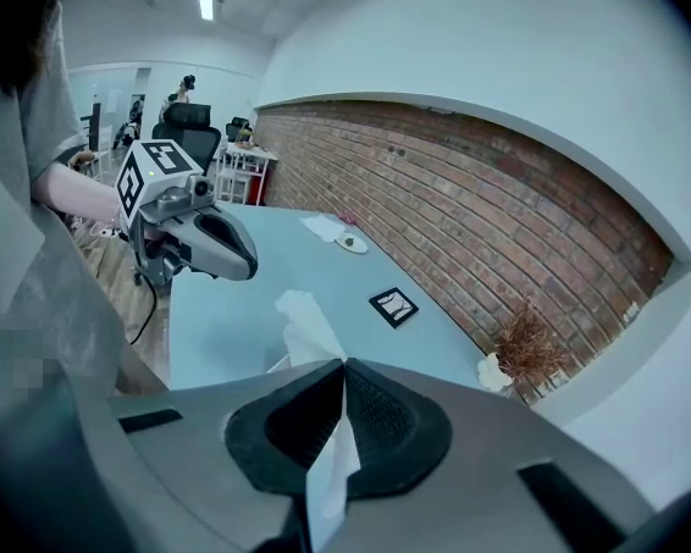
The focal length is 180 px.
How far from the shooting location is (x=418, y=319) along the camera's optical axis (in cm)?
57.3

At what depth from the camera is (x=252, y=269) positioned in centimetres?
18.0

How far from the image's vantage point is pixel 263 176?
2.046 meters

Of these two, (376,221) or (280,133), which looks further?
(280,133)

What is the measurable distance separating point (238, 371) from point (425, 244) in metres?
0.737

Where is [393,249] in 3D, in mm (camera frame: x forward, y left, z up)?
(840, -226, 125)

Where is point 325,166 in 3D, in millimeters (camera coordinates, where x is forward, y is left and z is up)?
(1211, 146, 798)

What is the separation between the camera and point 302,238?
68.4cm

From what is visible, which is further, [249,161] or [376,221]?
[249,161]

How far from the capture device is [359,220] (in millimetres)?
995

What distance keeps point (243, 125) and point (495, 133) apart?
3.886 meters

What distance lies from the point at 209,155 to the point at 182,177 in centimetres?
130.6

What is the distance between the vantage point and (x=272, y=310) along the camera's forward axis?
1.308ft

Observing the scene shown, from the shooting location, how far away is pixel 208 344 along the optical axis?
0.281m

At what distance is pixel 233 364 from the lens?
27.8 centimetres

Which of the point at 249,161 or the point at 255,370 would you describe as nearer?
the point at 255,370

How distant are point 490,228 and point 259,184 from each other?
257.2 cm

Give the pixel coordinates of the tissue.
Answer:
[311, 333]
